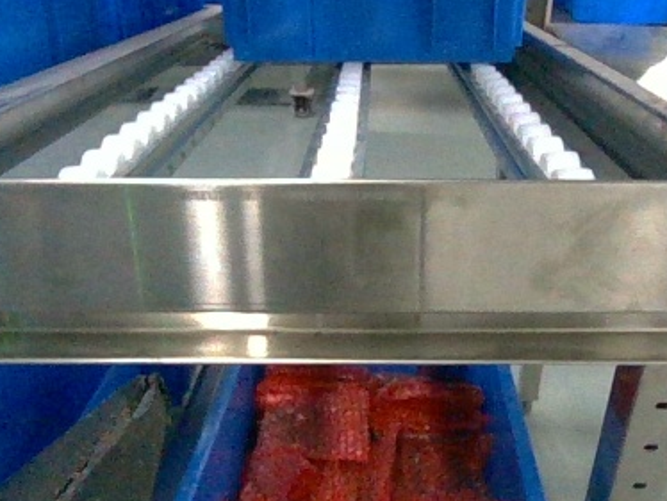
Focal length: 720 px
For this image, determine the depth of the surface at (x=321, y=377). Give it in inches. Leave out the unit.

37.9

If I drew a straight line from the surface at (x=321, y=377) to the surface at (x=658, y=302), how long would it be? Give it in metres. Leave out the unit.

0.660

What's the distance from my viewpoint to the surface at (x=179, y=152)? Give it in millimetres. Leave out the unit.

591

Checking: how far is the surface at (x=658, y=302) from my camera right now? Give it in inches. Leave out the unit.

13.5

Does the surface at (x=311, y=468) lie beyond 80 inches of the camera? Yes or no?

No.

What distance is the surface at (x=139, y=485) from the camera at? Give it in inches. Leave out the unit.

3.8

